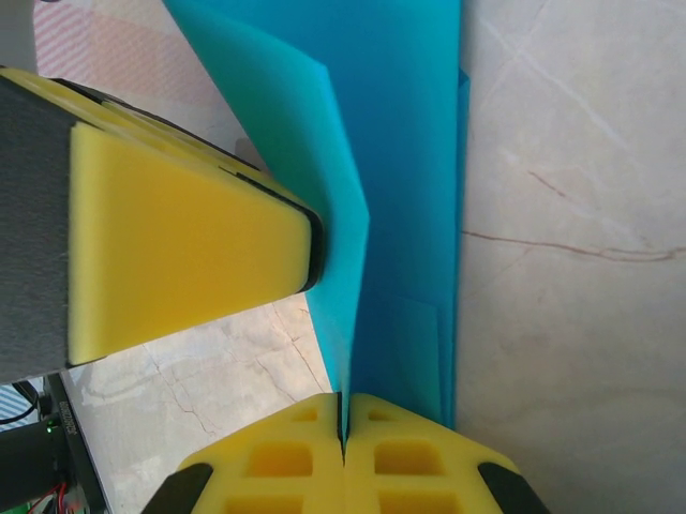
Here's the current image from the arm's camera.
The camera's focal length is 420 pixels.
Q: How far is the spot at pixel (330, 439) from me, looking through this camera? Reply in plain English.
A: The spot at pixel (330, 439) has a depth from the camera of 7.0cm.
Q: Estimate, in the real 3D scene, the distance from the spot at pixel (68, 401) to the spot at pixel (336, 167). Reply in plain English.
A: distance from the spot at pixel (68, 401) to the spot at pixel (336, 167) is roughly 42.4cm
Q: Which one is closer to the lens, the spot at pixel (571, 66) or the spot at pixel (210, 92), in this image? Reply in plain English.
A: Comparing the spot at pixel (571, 66) with the spot at pixel (210, 92), the nearer to the camera is the spot at pixel (571, 66).
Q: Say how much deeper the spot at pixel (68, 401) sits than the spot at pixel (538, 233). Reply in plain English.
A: The spot at pixel (68, 401) sits deeper in the scene than the spot at pixel (538, 233), by 32.5cm.
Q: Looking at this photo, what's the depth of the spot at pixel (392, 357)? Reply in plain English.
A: The depth at the spot at pixel (392, 357) is 8.6cm.
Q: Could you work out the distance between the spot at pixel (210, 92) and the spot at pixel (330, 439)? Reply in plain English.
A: The distance from the spot at pixel (210, 92) to the spot at pixel (330, 439) is 12.4cm.
